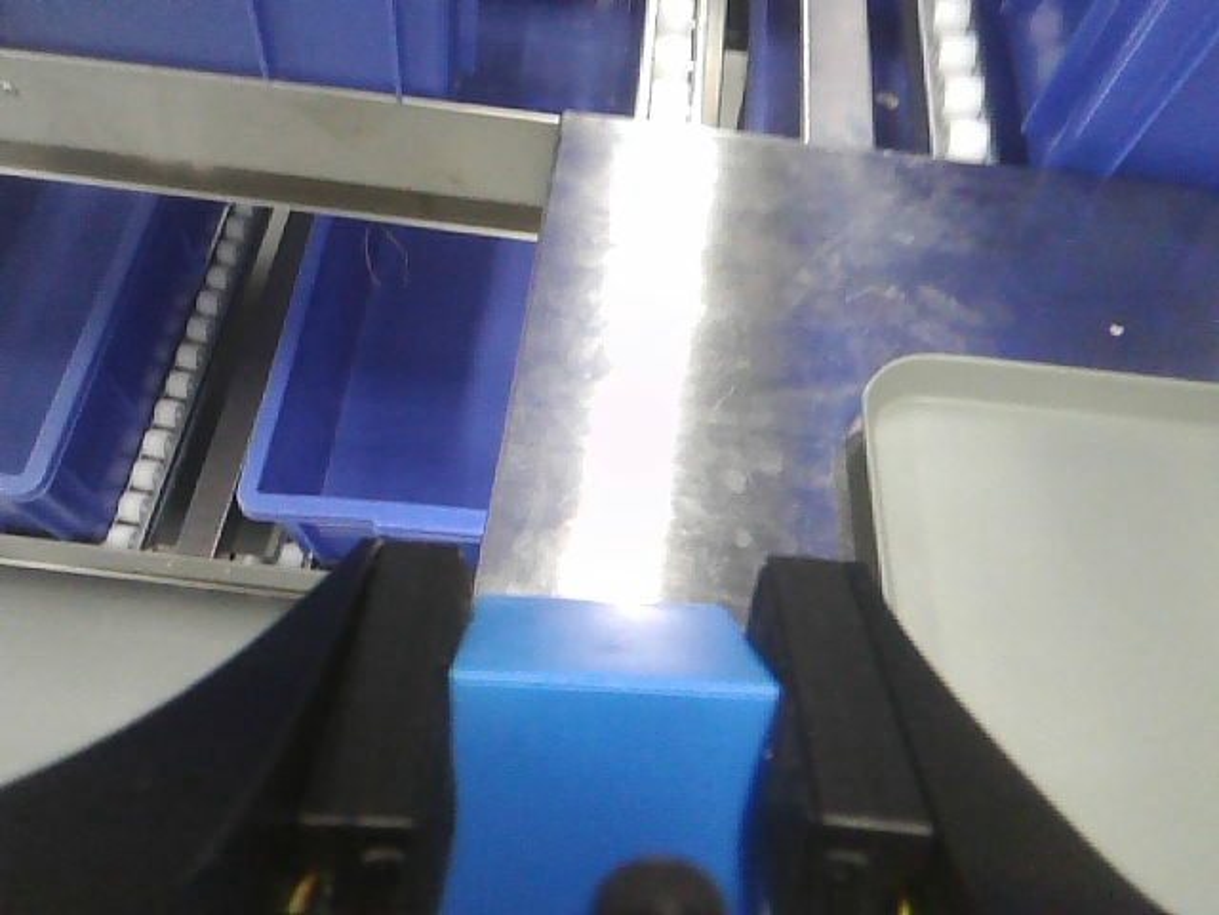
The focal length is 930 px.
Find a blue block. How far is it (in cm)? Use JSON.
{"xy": [612, 725], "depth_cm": 9.1}
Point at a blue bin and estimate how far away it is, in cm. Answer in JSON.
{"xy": [378, 429], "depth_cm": 100.1}
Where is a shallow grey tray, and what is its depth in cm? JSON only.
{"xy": [1048, 496], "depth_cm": 35.1}
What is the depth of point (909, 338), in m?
0.400
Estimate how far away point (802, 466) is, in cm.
35.8
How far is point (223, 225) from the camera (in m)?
1.144
